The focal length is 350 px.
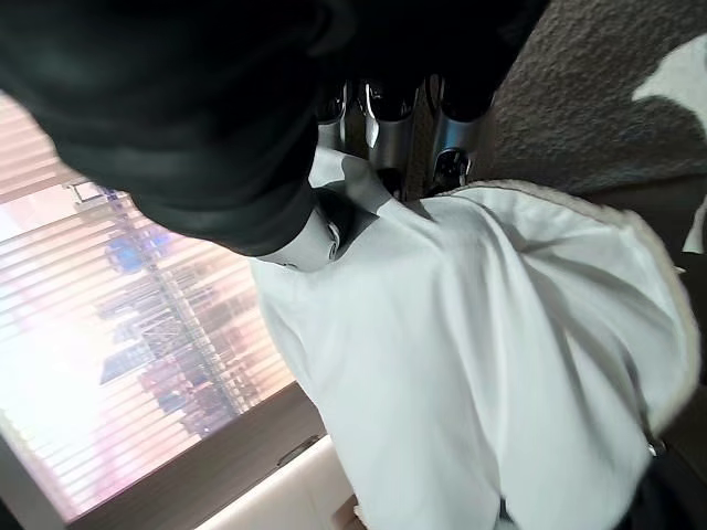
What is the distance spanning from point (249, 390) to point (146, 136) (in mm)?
1235

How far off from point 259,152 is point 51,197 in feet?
4.281

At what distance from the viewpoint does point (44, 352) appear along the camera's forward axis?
3.203 feet

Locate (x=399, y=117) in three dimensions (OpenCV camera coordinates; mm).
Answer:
(22, -57, 121)

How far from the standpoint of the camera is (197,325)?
115.4 centimetres

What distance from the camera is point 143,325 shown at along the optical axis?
1.091 m

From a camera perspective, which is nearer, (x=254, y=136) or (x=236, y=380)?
(x=254, y=136)

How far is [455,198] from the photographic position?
108 millimetres

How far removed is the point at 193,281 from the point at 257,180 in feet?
3.928

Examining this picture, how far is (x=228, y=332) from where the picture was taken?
1189mm

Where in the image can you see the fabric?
(486,364)

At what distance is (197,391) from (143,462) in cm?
24.5

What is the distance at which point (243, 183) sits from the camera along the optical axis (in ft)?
0.232

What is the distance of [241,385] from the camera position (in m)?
1.186

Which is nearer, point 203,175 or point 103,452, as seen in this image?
point 203,175

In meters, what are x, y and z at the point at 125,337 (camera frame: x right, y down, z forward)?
(-0.643, 0.169, 1.066)

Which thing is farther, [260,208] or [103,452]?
[103,452]

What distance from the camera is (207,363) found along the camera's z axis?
1.150m
